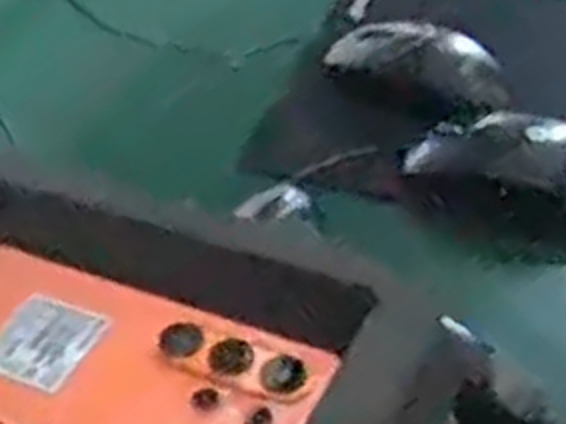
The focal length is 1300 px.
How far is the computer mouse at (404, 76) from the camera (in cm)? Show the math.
Edge pixels: (330, 44), (507, 104)
Actual size ~ 11.1 cm
Size in the image = sqrt((507 - 330)**2 + (104 - 44)**2) = 187 px
Distance from the camera = focal length * actual size / size in the image = 1300 * 11.1 / 187 = 77.2 cm
